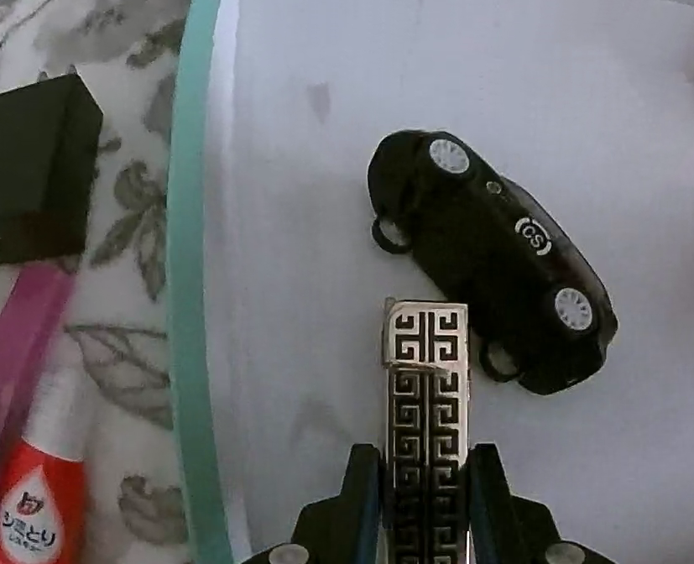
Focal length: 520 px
[request] How far from the camera would you say the spot at (665, 225) is (centimeters)? A rough figure will do. Answer in JSON.
[reply] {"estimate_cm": 14}
[request] Which sits further from the lens, the spot at (573, 367) or the spot at (347, 555)? Answer in JSON.
[reply] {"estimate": "spot at (573, 367)"}
[request] How far into the scene is the spot at (369, 65), counting from the camera (centimeters)? A rough figure will do. Answer in JSON.
[reply] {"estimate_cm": 16}
[request] What's the depth to the spot at (674, 206) (centimeters)? A rough figure will do. Answer in JSON.
[reply] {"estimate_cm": 14}
[request] Estimate depth: the spot at (678, 144). Report lengths in centimeters. A rough figure will do. Answer in JSON.
[reply] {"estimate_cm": 15}
[request] What's the camera's distance to the spot at (241, 357) (centimeters)? A rough figure will do. Answer in JSON.
[reply] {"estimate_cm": 14}
[request] what's the real distance the spot at (674, 206) to the spot at (369, 65)
Report lengths in centimeters. A rough figure will do. Answer in JSON.
[reply] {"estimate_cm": 11}
